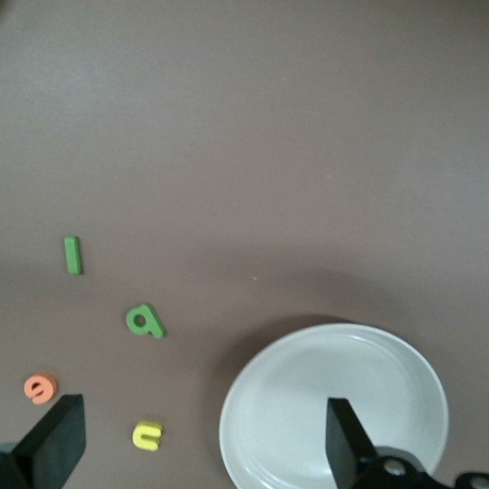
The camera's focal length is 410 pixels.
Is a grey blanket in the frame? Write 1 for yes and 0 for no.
0
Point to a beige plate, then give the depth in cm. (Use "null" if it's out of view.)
column 295, row 410, 37.2 cm
